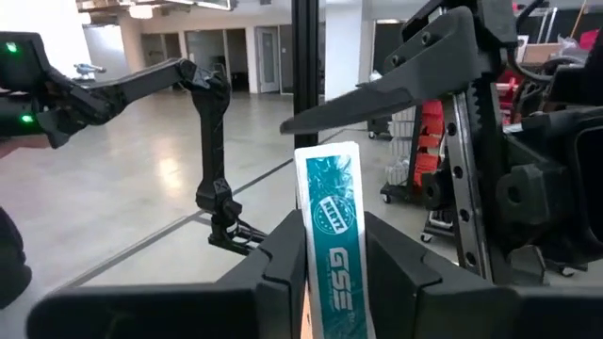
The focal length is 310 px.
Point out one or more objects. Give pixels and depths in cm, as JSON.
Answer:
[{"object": "playing card", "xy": [329, 234], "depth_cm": 8.7}]

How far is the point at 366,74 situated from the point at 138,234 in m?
4.242

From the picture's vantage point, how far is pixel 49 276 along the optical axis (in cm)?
186.5

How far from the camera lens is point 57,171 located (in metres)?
3.451

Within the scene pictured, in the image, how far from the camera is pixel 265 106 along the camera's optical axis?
582.3 cm

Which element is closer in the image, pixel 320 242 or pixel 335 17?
pixel 320 242

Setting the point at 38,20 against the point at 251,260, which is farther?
the point at 38,20

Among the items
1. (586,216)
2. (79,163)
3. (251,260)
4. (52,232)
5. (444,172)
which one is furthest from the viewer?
(79,163)

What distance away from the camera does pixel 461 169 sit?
143mm

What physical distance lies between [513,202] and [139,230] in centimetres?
261.2

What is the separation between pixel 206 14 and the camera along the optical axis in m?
5.543

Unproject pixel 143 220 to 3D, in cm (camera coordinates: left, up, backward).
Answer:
(129.1, -40.1, -245.4)

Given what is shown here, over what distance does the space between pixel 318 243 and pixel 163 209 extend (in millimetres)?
2812

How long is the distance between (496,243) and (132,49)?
674.6cm

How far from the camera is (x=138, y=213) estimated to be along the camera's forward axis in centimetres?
256.8

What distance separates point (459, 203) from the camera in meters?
0.143

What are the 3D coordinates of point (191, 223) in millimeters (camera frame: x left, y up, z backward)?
(881, -414, -2409)

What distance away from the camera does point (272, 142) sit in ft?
14.013
